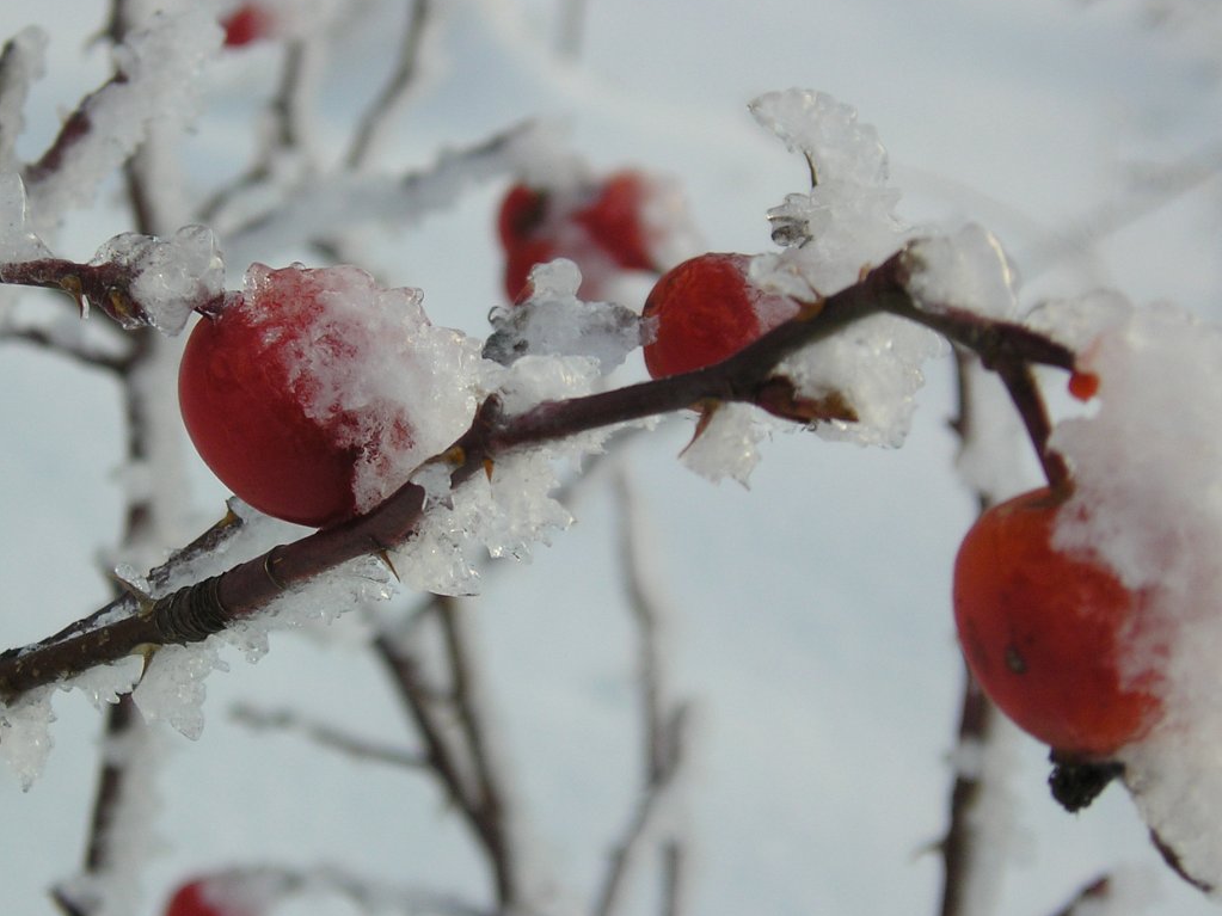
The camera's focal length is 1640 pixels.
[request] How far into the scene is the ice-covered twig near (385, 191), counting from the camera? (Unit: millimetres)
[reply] 106 millimetres
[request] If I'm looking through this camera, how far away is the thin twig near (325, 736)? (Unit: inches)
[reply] 5.4 inches
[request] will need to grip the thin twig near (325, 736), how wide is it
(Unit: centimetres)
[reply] 0.2 centimetres
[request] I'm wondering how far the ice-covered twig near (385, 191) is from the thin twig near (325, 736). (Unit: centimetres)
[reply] 5.1 centimetres
